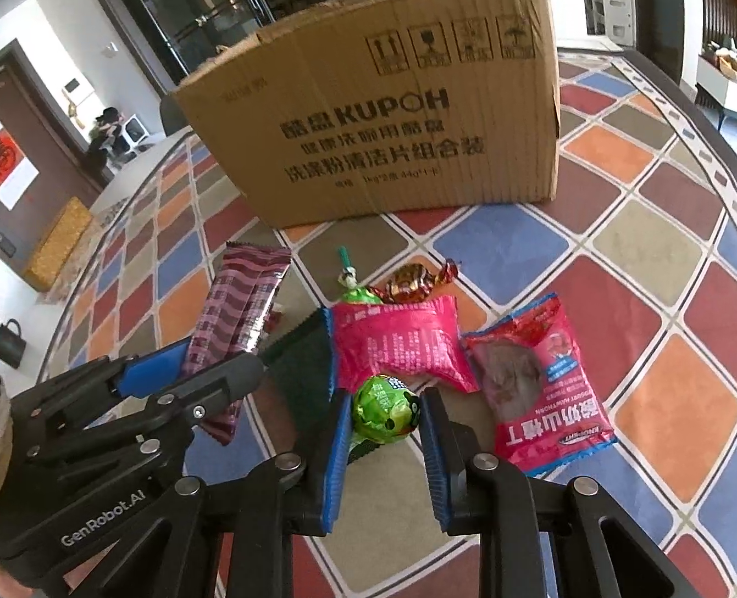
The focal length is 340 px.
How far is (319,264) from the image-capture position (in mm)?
243

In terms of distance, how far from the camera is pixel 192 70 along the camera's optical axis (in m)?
1.412

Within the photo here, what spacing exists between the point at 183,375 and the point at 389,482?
0.114 meters

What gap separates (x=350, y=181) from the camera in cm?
22.1

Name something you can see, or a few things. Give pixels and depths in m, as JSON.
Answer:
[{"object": "pink pouch", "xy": [400, 346], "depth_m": 0.151}, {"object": "green foil ball", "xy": [383, 409], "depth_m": 0.107}, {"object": "gold-wrapped candy", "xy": [416, 280], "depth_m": 0.183}, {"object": "red hawthorn bag", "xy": [540, 384], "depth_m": 0.131}]

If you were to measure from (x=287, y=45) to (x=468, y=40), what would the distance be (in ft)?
0.301

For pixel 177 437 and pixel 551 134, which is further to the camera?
pixel 551 134

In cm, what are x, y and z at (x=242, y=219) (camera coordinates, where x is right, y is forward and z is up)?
(-12.8, 32.0, 8.1)

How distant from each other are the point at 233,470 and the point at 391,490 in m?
0.099

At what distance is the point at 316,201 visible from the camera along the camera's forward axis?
243mm

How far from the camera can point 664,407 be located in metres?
0.113

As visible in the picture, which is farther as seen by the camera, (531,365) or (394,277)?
(394,277)

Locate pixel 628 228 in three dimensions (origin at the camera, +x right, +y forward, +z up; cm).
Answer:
(16.9, 17.1, 4.8)

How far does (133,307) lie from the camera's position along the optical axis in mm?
319

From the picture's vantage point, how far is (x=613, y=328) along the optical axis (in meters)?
0.145

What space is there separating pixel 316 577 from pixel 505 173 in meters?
0.253

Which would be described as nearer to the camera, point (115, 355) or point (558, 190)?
point (558, 190)

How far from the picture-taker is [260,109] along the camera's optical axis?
0.577ft
